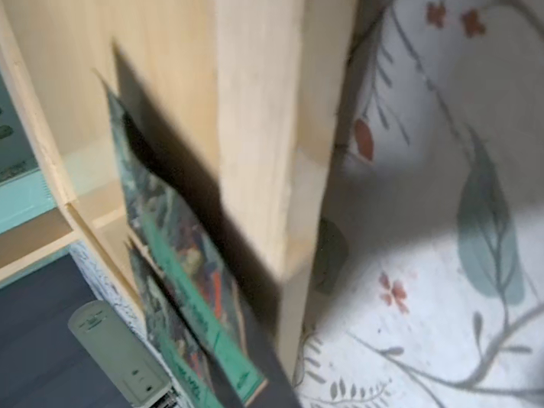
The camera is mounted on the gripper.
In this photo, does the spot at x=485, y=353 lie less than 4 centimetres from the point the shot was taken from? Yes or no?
no
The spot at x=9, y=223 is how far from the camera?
37.8 centimetres
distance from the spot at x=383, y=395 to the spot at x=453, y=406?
3.3 centimetres
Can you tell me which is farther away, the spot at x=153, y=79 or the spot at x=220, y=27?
the spot at x=153, y=79
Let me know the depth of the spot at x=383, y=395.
15.4 centimetres
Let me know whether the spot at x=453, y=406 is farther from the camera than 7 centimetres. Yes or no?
yes
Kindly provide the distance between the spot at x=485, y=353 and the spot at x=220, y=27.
7.9 centimetres
